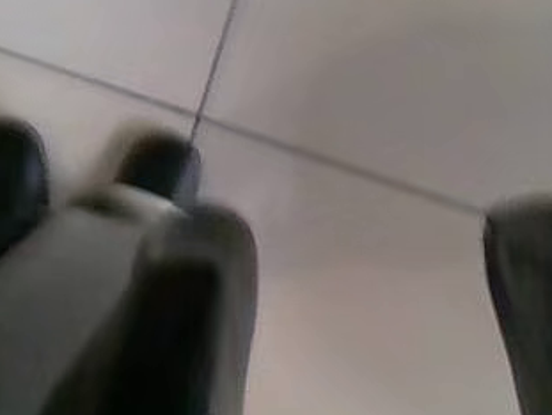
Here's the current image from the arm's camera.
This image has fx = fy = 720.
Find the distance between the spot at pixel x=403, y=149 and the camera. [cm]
64.5 centimeters

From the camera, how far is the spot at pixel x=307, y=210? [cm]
66.0 centimeters

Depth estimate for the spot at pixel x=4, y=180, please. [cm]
64.0 centimeters

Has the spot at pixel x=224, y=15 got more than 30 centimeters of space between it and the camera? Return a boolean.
true

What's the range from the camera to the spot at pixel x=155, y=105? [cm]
65.3 centimeters

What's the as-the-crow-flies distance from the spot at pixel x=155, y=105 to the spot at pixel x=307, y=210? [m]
0.168 meters

